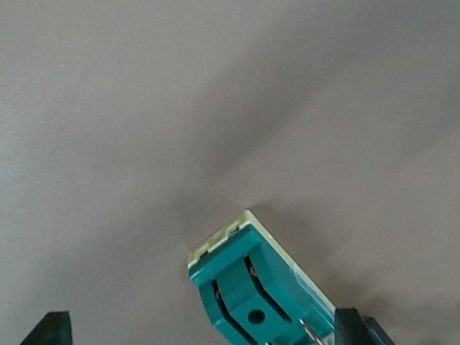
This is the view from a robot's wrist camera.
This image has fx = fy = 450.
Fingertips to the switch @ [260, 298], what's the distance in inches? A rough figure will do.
2 in
